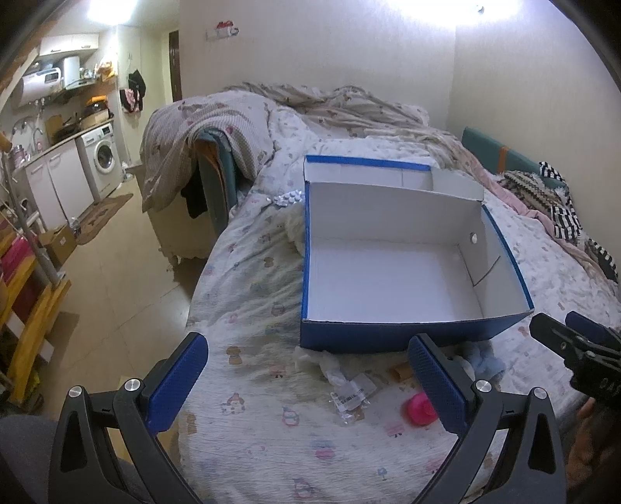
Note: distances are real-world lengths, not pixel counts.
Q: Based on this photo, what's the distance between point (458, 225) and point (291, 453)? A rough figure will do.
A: 47 cm.
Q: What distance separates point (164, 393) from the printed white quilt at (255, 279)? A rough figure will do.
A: 34 cm.
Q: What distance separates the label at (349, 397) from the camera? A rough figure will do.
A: 25 cm.
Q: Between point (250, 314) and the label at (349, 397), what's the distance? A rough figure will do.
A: 19 cm.
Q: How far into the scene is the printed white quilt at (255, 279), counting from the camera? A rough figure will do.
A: 41 cm.
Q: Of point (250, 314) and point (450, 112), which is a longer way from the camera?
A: Point (450, 112).
